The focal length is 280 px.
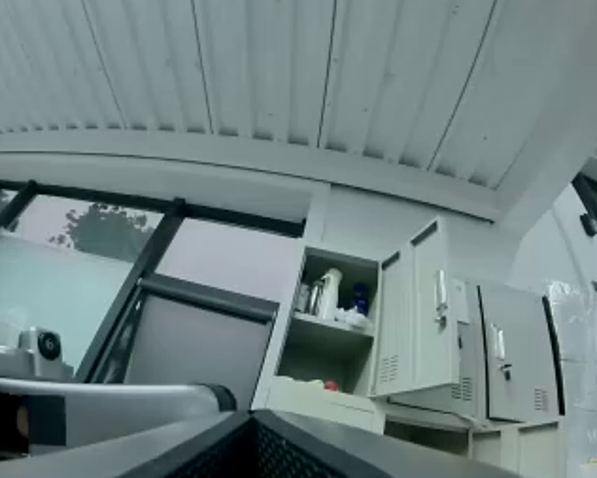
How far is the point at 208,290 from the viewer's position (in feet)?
5.024

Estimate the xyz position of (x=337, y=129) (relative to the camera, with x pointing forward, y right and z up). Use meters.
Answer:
(1.710, 0.242, 0.664)

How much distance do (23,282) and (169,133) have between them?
153.0 cm

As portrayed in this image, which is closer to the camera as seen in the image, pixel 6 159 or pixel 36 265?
pixel 36 265

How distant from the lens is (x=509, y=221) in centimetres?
163.2

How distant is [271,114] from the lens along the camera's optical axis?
170.2 cm

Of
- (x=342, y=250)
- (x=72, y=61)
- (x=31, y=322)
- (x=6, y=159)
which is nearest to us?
(x=342, y=250)

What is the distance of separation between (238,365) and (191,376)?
258 mm

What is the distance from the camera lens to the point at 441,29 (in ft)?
3.883

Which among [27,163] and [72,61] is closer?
[72,61]

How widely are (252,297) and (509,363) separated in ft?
3.916

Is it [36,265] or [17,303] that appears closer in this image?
[17,303]

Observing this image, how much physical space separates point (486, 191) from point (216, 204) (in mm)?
1814

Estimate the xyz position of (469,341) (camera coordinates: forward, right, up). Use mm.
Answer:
(741, 497, -278)

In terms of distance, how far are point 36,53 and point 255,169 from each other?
74.11 inches

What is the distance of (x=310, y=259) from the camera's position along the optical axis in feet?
3.056

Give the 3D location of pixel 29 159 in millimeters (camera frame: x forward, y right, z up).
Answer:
(1876, -2363, 794)

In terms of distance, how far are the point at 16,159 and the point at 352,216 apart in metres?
2.993

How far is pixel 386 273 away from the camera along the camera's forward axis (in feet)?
2.800

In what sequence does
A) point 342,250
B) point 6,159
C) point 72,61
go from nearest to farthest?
point 342,250 < point 72,61 < point 6,159

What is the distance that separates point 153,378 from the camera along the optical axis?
4.184 ft

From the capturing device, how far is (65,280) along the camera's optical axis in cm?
152.2

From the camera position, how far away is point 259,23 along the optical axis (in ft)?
4.238
